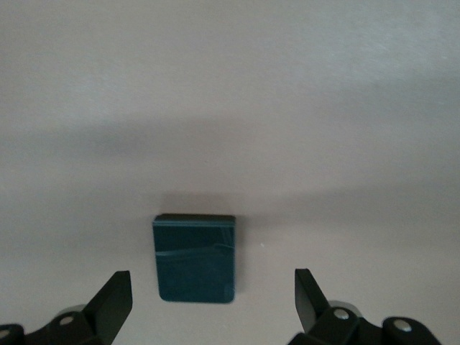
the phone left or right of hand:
left
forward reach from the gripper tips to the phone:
7.4cm
